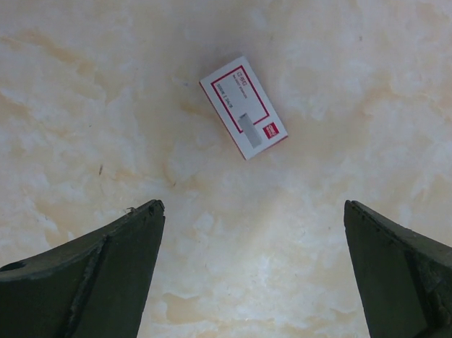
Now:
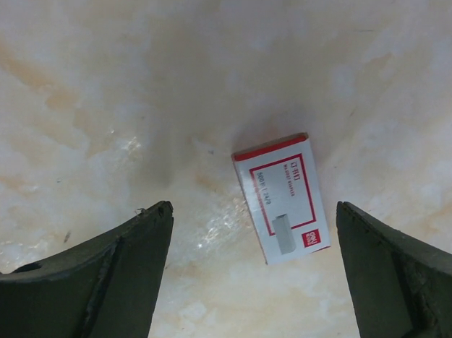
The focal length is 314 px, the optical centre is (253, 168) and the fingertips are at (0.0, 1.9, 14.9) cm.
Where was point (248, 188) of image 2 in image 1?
[213, 97]
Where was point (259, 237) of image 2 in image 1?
[233, 137]
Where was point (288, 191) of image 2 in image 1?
[241, 95]
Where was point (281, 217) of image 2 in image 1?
[243, 116]
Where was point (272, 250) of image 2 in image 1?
[245, 145]
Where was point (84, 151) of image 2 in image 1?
[103, 100]
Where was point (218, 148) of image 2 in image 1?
[189, 80]
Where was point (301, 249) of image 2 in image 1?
[266, 141]
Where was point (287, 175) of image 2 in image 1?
[237, 83]
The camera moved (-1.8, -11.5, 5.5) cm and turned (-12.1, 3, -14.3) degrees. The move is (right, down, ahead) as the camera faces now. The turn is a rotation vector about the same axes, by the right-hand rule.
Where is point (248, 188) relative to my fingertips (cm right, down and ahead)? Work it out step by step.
Match in image 1: (213, 97)
Lens distortion: small
Corrected for the turn = (213, 97) rotated by (12.1, -3, 14.3) degrees = (222, 12)
Disparity in y = 12 - 188 = -176 px
Pixels from centre = 12 - 168 = -156 px
Depth = (focal length * move down - pixels from centre * move ahead) / disparity = (314 * (-11.5) - (-156) * 5.5) / (-176) = (-3611 - (-858)) / (-176) = -2753 / (-176) = 15.6 cm
Right of the camera = (x - centre x) * depth / focal length = (248 - 253) * 15.6 / 314 = -0.2 cm
Down from the camera = (y - centre y) * depth / focal length = (188 - 168) * 15.6 / 314 = 1.0 cm
From the fingertips = (right, down, depth) - fingertips = (-0.2, 1.0, 15.6) - (0.0, 1.9, 14.9) = (-0.2, -0.9, 0.7) cm
Would the fingertips close on that exact spot? maybe
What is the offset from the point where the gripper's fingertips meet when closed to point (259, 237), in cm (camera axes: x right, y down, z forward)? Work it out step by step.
Match in image 1: (233, 137)
Lens distortion: small
Corrected for the turn = (233, 137) rotated by (12.1, -3, 14.3) degrees = (232, 62)
Disparity in y = 62 - 237 = -175 px
Pixels from centre = 62 - 168 = -106 px
Depth = (focal length * move down - pixels from centre * move ahead) / disparity = (314 * (-11.5) - (-106) * 5.5) / (-175) = (-3611 - (-583)) / (-175) = -3028 / (-175) = 17.3 cm
Right of the camera = (x - centre x) * depth / focal length = (259 - 253) * 17.3 / 314 = 0.3 cm
Down from the camera = (y - centre y) * depth / focal length = (237 - 168) * 17.3 / 314 = 3.8 cm
From the fingertips = (right, down, depth) - fingertips = (0.3, 3.8, 17.3) - (0.0, 1.9, 14.9) = (0.3, 1.9, 2.4) cm
Would the fingertips close on that exact spot? no
